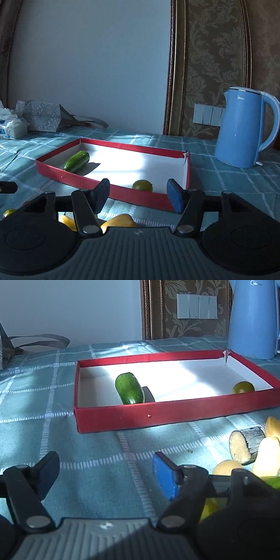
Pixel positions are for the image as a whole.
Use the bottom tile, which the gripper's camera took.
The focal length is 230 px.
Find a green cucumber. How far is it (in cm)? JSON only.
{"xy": [129, 388], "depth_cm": 29.9}
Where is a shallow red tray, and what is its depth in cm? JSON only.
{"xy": [178, 411], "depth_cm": 26.2}
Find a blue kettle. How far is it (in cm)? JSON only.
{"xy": [256, 315], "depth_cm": 47.0}
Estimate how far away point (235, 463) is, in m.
0.175
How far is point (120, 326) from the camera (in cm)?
75.6
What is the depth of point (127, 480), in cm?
19.8
